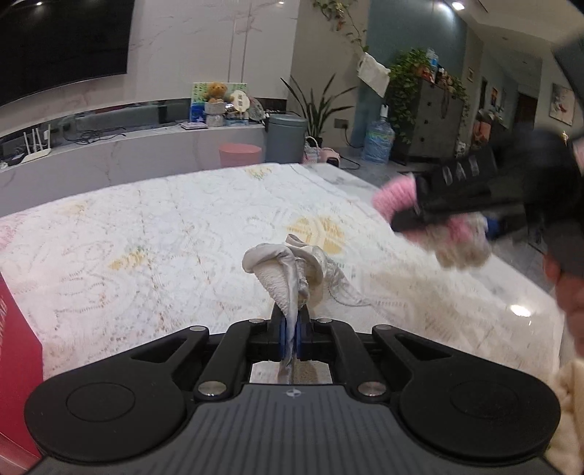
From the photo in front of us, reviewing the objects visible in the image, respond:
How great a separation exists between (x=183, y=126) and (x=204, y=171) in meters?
1.240

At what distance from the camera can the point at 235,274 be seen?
0.234 m

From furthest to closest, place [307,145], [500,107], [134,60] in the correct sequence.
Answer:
[500,107] > [307,145] > [134,60]

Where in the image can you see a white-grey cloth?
(288, 272)

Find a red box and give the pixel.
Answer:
(16, 365)

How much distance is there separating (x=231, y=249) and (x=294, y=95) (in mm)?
1821

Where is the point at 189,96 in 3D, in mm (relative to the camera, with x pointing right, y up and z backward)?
(-652, 928, -1453)

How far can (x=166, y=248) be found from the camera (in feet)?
0.832

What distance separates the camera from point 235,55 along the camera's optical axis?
144.7 centimetres

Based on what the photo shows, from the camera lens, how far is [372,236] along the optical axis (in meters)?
0.313

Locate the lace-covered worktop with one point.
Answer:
(164, 234)

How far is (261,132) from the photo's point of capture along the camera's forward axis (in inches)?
62.45

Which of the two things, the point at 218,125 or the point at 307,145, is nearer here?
the point at 218,125

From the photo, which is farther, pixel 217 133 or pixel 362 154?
pixel 362 154

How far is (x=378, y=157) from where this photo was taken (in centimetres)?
231.9

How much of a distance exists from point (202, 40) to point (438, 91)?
2314 millimetres

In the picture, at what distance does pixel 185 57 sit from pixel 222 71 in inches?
10.69

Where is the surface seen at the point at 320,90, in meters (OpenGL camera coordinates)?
(0.219, 1.201, -1.892)

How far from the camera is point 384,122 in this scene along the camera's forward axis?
87.34 inches

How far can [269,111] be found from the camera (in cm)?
170.1
